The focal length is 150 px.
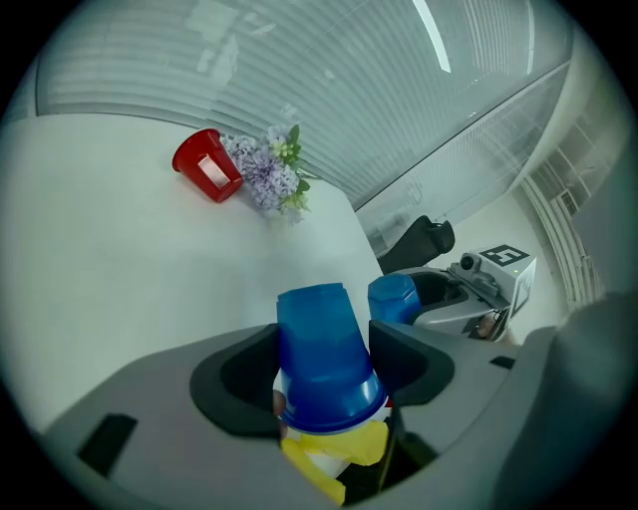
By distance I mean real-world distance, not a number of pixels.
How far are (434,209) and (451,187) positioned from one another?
29.8cm

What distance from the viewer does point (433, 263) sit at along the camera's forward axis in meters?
1.903

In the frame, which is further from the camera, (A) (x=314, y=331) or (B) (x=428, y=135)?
(B) (x=428, y=135)

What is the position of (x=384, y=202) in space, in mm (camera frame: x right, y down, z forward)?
(333, -248, 726)

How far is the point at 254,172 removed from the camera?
19.2 centimetres

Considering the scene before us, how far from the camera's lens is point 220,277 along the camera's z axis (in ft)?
0.474

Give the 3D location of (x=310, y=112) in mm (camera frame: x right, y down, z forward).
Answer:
(-20, -309, 265)

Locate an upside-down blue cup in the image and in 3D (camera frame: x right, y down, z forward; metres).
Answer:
[326,352], at (0.003, 0.052, 0.068)

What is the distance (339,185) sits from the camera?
0.531 metres

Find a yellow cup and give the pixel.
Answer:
[334,449]

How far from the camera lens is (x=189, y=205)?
148 millimetres

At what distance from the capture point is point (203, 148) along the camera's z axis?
0.127 m

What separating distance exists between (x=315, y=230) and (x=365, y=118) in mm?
325

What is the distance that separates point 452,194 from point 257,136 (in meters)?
1.291

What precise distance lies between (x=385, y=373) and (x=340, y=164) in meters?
0.507

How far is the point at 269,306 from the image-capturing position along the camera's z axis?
0.168m

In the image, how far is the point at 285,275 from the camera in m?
0.204

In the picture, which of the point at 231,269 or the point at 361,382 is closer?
the point at 361,382

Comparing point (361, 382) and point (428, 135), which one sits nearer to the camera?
point (361, 382)
